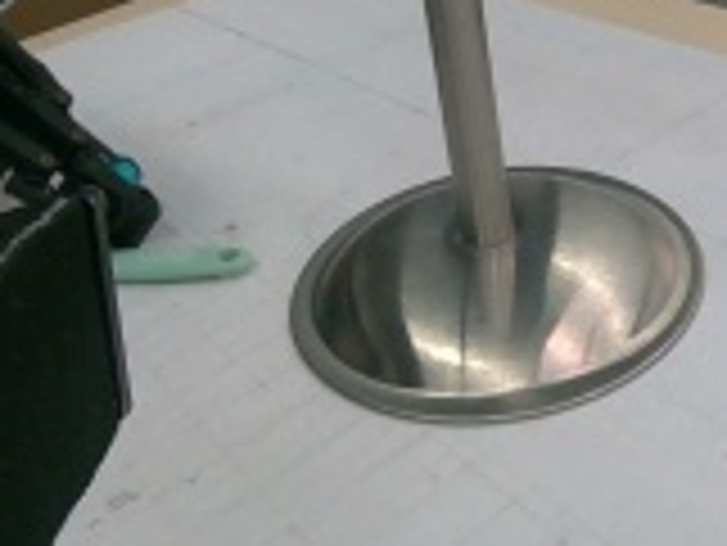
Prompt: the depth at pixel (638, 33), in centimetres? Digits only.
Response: 50.2

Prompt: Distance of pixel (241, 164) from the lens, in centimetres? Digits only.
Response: 46.6

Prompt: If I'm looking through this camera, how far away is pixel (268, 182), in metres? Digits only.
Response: 0.446

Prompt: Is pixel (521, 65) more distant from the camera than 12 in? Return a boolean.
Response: True

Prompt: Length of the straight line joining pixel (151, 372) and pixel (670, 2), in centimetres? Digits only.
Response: 38.3

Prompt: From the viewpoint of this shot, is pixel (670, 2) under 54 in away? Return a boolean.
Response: True

